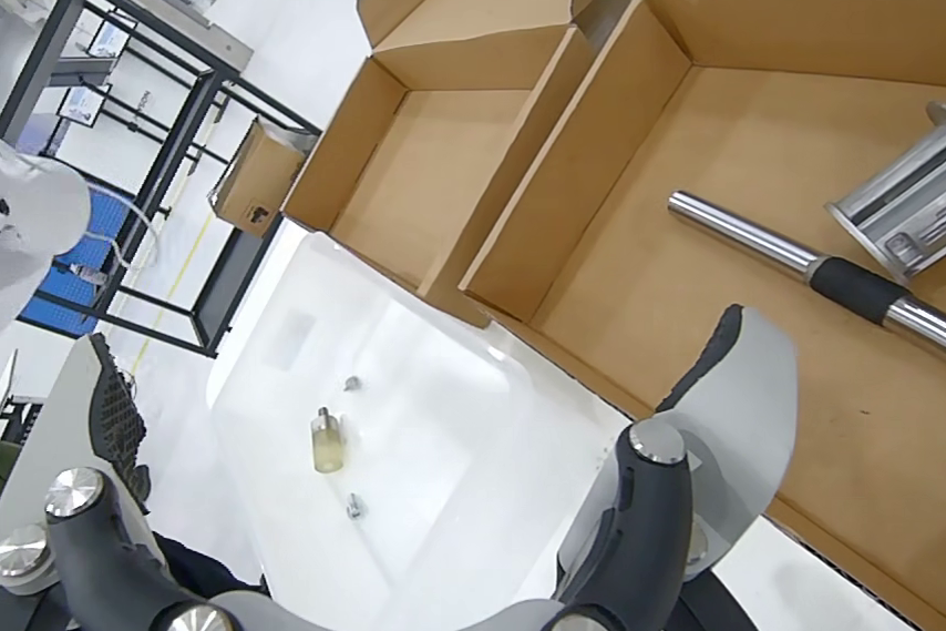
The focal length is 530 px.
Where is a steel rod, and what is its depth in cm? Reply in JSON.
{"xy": [895, 306], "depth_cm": 19.9}
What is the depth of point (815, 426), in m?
0.218
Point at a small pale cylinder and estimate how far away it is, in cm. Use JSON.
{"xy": [329, 440], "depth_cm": 46.3}
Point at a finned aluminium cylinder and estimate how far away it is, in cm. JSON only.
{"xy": [945, 189], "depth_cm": 17.6}
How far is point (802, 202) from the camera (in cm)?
25.4
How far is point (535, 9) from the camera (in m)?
0.397
